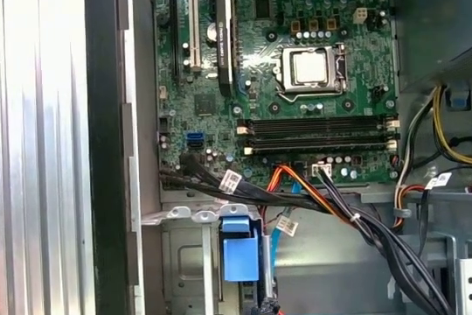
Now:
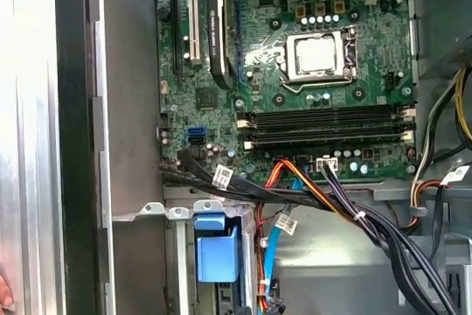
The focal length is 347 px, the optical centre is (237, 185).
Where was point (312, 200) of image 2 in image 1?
[312, 203]
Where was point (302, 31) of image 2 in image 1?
[296, 44]
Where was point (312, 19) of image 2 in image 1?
[306, 34]
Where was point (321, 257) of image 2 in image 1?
[312, 257]
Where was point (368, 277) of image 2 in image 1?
[355, 274]
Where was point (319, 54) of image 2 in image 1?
[312, 67]
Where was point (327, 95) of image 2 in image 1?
[320, 105]
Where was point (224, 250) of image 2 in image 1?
[248, 251]
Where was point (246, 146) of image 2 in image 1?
[247, 152]
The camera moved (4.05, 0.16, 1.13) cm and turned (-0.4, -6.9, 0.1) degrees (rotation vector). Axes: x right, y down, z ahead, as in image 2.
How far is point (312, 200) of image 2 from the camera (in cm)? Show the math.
In image 1: (312, 203)
Lens distortion: small
With the camera's turn undone = (312, 203) rotated by (0.4, 6.9, -0.1) degrees = (357, 201)
Shift in x = 357 − 312 = 45 px
Pixels from centre = 357 − 237 = 120 px
Depth = (focal length × move right − pixels from centre × move ahead) / shift = (347 × 4.05 − 120 × 1.13) / 45 = (1405.35 − 135.6) / 45 = 1269.75 / 45 = 28.2 cm
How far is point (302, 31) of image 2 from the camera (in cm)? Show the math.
In image 1: (296, 44)
Lens distortion: small
With the camera's turn undone = (296, 44) rotated by (0.4, 6.9, -0.1) degrees = (340, 37)
Shift in x = 340 − 302 = 38 px
Pixels from centre = 340 − 237 = 103 px
Depth = (focal length × move right − pixels from centre × move ahead) / shift = (347 × 4.05 − 103 × 1.13) / 38 = (1405.35 − 116.39) / 38 = 1288.96 / 38 = 33.9 cm
